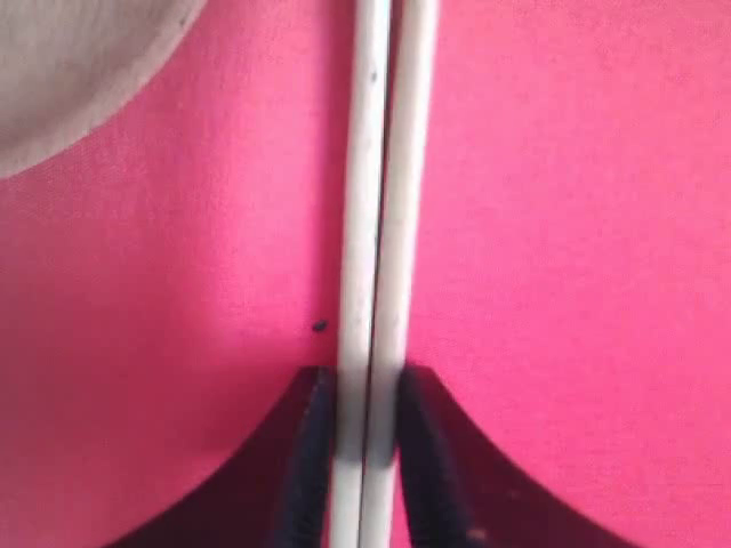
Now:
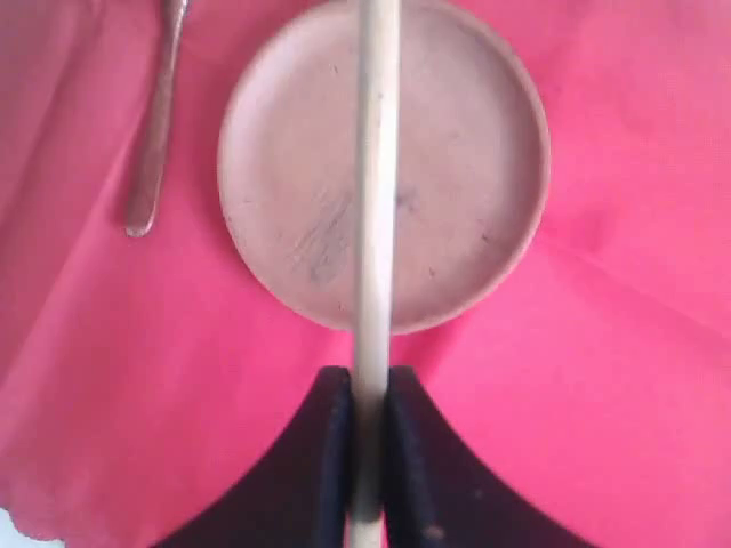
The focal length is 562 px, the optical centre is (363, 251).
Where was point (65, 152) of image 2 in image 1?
out of view
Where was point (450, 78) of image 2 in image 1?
out of view
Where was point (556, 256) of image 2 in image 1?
out of view
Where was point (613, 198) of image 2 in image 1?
out of view
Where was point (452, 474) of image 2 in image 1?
on the gripper
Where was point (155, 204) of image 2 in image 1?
out of view
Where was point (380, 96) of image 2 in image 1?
moved
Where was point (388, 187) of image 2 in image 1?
moved
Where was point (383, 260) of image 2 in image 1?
moved
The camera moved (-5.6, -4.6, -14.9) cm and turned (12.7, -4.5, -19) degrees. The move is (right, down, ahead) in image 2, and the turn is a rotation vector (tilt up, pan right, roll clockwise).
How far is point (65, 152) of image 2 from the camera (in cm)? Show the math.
Same point in image 1: out of view, so can't triangulate
Estimated depth: about 28.9 cm
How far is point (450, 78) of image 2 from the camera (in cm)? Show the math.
Same point in image 1: out of view, so can't triangulate
Estimated depth: about 25.5 cm
